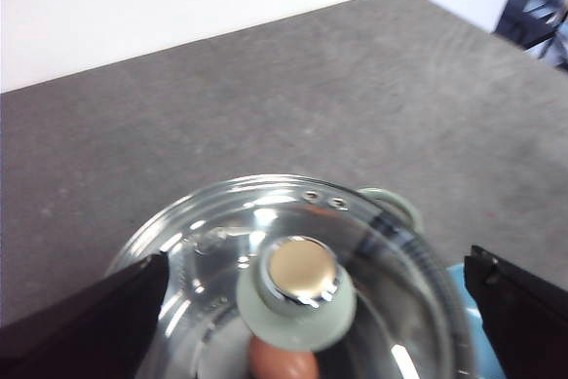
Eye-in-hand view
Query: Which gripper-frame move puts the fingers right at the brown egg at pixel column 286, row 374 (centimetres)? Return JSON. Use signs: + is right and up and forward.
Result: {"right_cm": -2.3, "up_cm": -17.7, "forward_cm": 13.5}
